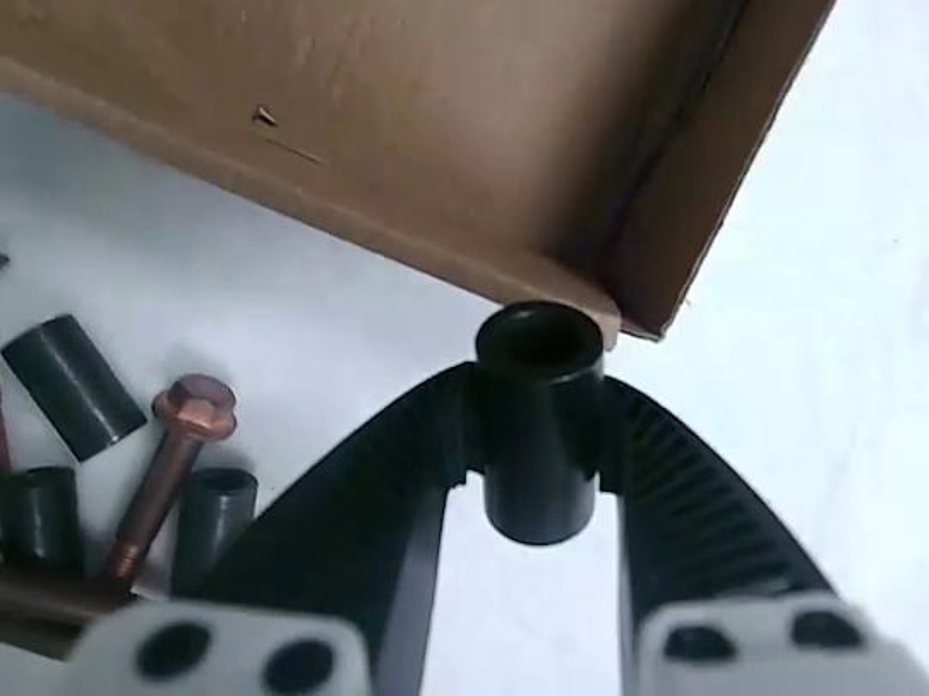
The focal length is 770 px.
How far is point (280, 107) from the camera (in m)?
0.184
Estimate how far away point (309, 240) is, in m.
0.192
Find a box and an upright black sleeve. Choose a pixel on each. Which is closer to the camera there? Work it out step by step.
Box: pixel (427, 62), depth ≈ 18.5 cm
Upright black sleeve: pixel (539, 424), depth ≈ 11.7 cm
Comparison: 11.7 < 18.5
Closer to the camera: upright black sleeve
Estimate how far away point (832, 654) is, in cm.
7.4
